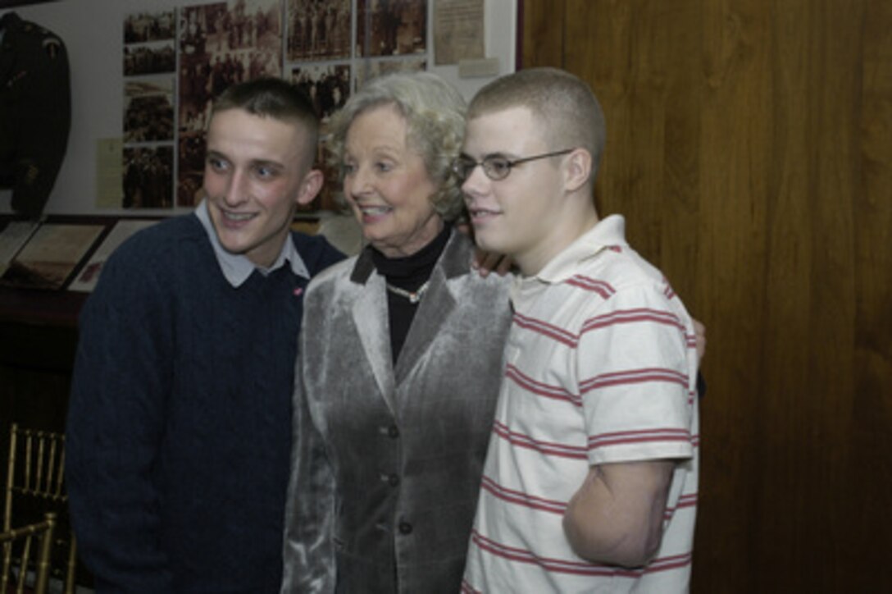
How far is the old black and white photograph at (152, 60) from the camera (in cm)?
396.9
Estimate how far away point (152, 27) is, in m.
3.957
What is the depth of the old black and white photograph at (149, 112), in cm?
398.0
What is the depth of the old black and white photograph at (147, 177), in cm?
396.3
